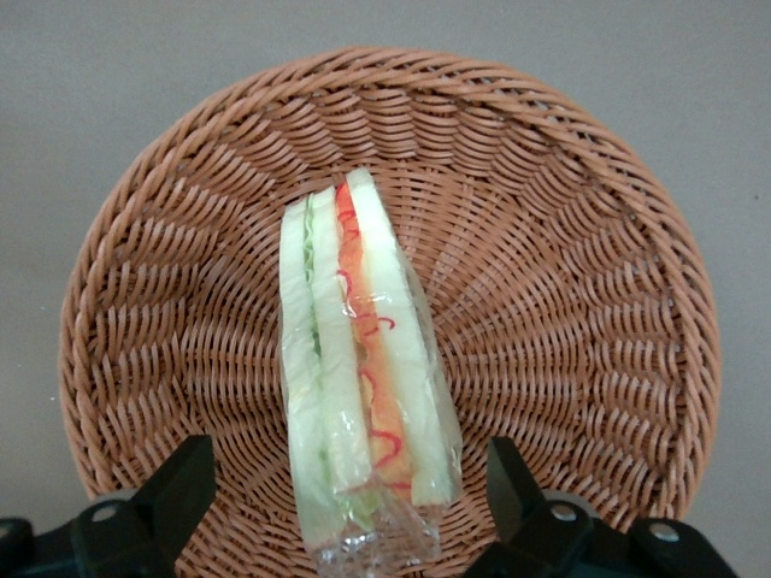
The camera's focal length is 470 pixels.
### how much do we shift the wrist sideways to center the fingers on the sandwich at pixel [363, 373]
Looks like 0.4cm right.

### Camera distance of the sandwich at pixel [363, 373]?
Estimated at 15.0cm.

